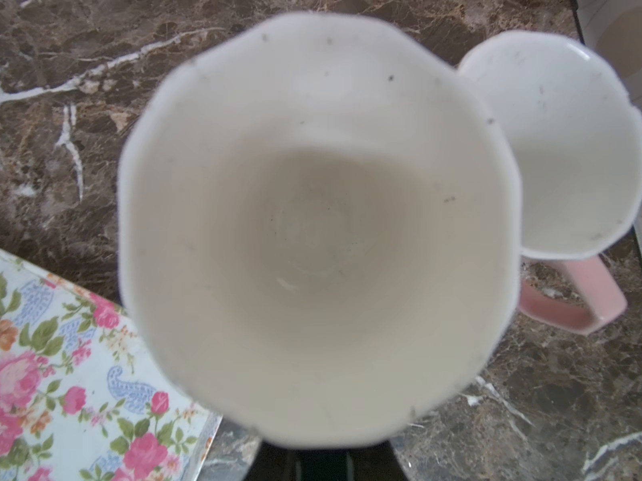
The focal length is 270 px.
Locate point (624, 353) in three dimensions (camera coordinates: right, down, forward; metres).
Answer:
(0.236, 0.083, 0.205)

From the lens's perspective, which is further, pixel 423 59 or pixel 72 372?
pixel 72 372

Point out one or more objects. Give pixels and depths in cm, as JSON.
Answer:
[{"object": "pink-handled white cup", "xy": [566, 145], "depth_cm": 12.2}]

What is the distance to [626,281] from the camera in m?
0.212

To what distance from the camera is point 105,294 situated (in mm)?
192

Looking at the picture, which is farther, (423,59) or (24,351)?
(24,351)

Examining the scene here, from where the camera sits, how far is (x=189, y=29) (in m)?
0.219

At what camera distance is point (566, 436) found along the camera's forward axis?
0.196 meters

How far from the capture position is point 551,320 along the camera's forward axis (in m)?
0.130

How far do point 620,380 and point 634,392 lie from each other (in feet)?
0.045

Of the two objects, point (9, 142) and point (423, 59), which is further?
point (9, 142)

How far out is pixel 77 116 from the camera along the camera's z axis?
8.12 inches

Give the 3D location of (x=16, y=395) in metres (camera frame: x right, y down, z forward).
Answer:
(-0.198, 0.094, 0.179)

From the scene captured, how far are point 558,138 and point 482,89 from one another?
4.4cm

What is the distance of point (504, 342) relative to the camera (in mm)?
202

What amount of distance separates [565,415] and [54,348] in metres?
0.364

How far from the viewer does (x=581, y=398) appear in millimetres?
200
